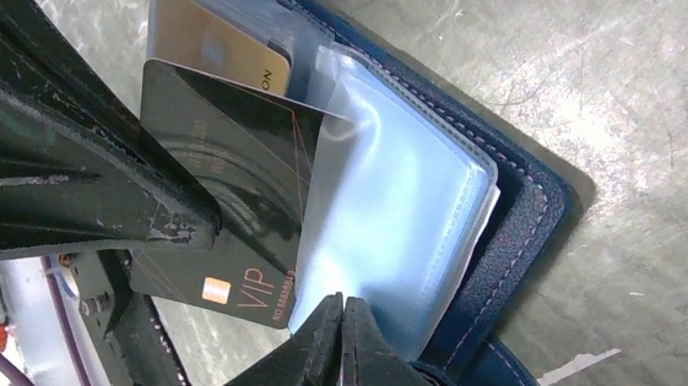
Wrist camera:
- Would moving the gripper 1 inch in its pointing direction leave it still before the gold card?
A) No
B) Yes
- B)
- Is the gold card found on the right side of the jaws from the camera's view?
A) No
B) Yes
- A)
